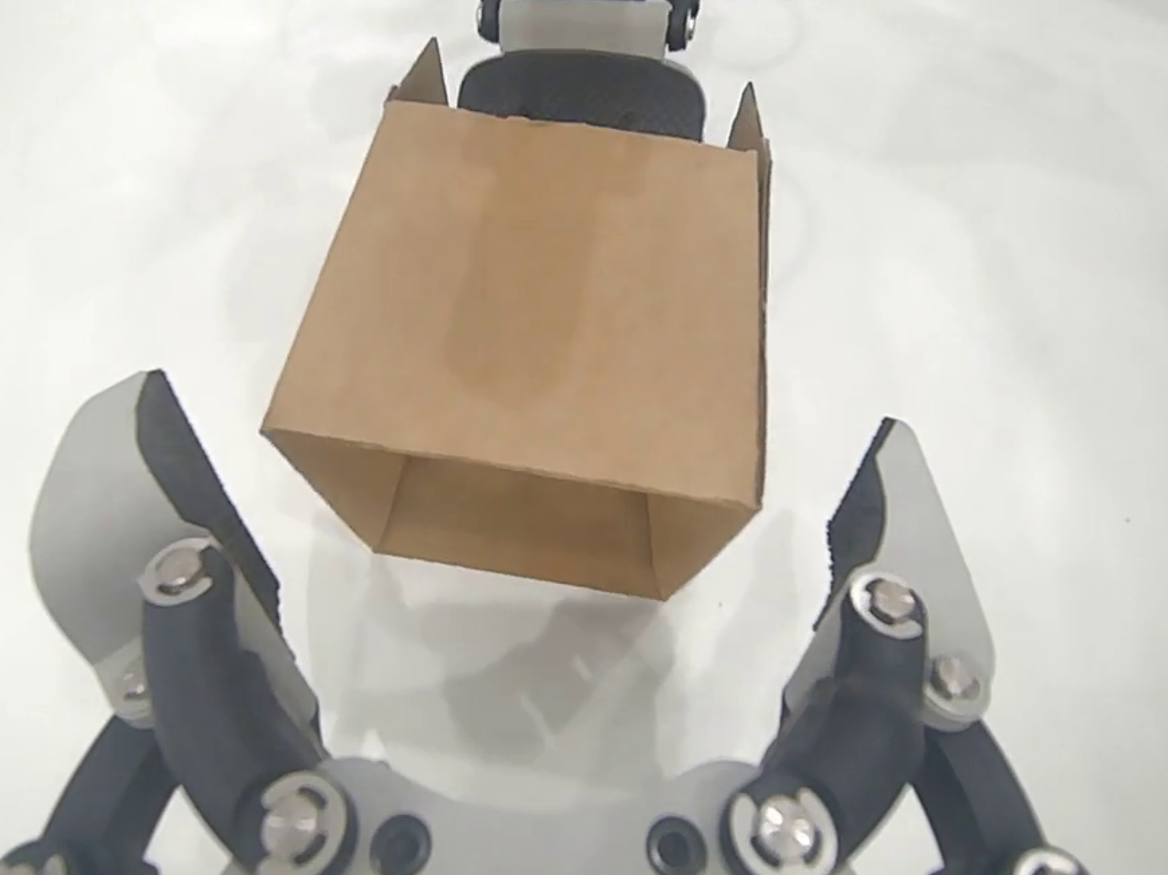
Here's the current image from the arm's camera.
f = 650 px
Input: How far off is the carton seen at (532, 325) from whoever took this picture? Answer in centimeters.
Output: 11.5 cm
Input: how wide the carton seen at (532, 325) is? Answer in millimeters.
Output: 82 mm
